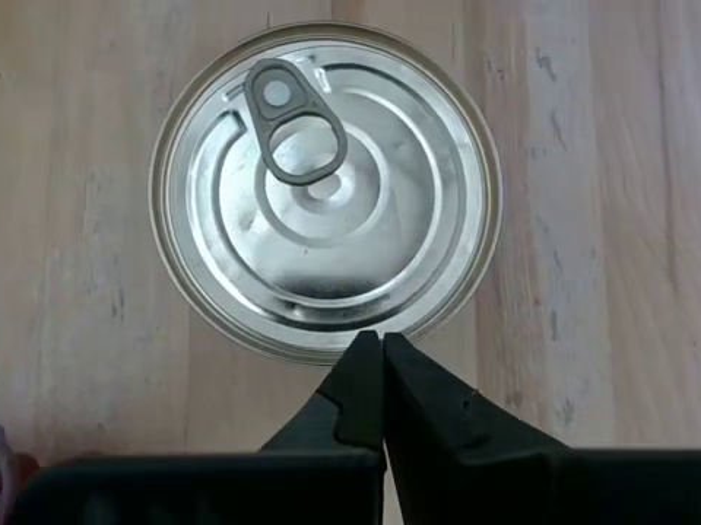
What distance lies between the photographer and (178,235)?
117mm

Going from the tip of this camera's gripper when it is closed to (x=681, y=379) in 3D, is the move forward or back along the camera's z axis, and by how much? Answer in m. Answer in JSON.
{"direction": "forward", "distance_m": 0.022}

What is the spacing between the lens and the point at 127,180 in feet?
0.40

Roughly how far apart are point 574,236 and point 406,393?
76 mm

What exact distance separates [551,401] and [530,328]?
2.1 centimetres

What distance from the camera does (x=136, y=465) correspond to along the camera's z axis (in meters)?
0.03

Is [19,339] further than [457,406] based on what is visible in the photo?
Yes

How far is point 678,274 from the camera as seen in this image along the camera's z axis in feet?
0.43

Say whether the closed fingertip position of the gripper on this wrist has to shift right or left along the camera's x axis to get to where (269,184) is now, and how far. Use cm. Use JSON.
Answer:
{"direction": "left", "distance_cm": 2.7}

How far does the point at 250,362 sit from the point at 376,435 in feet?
0.22

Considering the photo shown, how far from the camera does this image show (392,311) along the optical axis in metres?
0.12

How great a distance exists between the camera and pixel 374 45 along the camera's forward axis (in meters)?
0.12

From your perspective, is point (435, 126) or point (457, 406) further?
point (435, 126)

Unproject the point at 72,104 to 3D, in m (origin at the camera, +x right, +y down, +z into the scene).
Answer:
(-0.072, -0.041, 0.119)

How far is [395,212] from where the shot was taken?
12.1cm

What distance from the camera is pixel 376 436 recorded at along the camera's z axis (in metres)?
0.06

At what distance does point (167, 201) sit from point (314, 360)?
5.4 cm

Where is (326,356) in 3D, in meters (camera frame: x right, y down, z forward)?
(-0.006, 0.024, 0.118)

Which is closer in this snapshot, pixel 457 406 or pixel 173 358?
pixel 457 406

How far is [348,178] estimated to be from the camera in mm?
119

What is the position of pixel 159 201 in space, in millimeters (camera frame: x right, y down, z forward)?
(-48, -15, 116)

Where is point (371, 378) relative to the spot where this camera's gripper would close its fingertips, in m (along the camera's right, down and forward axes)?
(-0.003, -0.001, -0.029)

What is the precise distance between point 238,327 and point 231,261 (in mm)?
17

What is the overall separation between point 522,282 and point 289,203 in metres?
0.06

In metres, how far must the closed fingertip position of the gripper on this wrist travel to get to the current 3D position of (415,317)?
0.02
